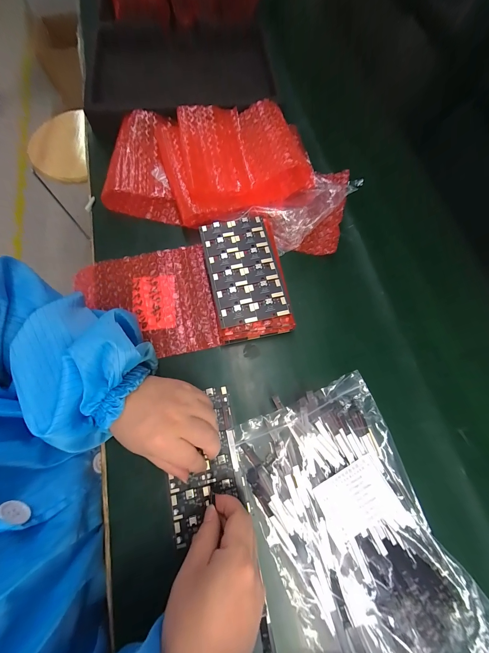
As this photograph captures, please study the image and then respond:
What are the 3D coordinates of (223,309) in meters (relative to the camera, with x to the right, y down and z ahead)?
(-0.023, -0.019, 0.274)

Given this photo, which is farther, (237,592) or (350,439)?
(350,439)

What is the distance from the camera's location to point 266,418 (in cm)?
24.7

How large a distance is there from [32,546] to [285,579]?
20.1 centimetres

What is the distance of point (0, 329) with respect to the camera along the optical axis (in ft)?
0.690

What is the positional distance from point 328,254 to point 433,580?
0.337 m

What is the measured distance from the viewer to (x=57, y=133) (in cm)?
91.8

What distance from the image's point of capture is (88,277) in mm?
320

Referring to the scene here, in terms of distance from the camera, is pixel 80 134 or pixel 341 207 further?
pixel 80 134

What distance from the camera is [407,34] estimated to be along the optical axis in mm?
956

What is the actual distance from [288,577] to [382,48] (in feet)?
5.220

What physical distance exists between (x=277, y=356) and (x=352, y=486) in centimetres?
14.8

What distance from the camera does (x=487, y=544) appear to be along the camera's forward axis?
0.240 meters

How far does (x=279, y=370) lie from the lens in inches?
11.64

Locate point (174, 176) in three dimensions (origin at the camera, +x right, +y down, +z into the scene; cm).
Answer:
(-9.4, -20.0, 33.5)

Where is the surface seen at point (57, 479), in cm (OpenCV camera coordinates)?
(-15.5, 12.7, 20.9)

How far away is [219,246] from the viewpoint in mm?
299

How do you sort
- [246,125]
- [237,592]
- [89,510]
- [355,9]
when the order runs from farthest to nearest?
1. [355,9]
2. [246,125]
3. [89,510]
4. [237,592]

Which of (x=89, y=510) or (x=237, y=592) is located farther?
(x=89, y=510)

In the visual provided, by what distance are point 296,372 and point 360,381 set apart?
7.0 centimetres

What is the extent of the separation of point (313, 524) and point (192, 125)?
0.491 meters

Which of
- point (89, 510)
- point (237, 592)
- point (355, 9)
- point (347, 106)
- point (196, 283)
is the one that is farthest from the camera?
point (347, 106)

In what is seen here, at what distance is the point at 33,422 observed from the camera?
0.610ft
